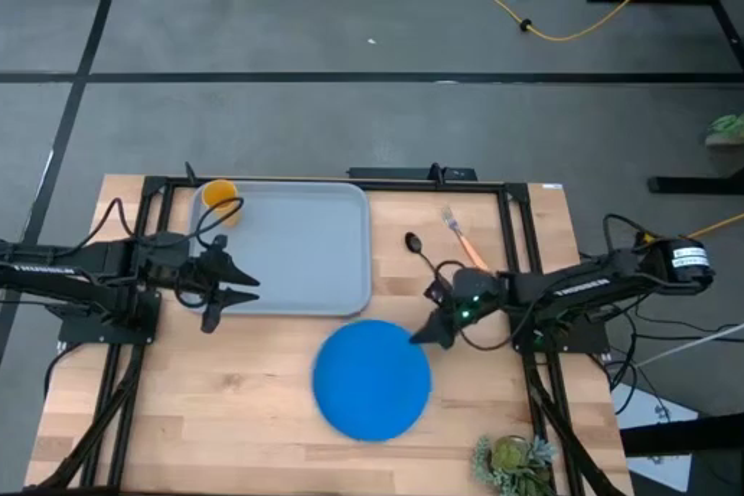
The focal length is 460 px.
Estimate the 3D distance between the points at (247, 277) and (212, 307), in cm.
10.5
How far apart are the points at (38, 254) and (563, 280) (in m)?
0.88
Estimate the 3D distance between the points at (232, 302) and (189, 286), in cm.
8.9
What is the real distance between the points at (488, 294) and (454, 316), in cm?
9.4
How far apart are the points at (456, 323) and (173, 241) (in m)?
0.56
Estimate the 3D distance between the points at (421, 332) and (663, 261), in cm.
43.4
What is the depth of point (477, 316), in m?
0.91
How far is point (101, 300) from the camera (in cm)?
89.5
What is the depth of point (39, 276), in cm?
83.2
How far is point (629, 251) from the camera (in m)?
0.72
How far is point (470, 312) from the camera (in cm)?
90.5
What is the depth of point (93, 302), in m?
0.89
